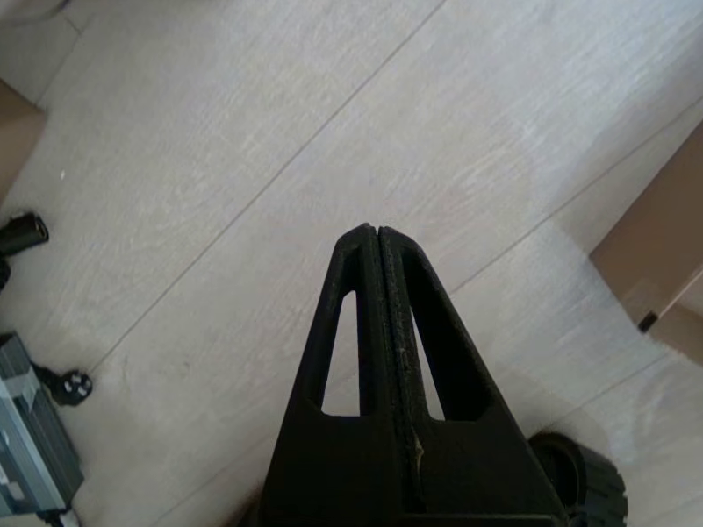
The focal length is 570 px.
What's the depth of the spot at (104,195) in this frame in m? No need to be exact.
0.56
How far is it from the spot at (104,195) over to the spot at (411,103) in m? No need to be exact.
0.32
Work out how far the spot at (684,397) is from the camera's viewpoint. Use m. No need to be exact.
0.61
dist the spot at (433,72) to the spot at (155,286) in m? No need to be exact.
0.35
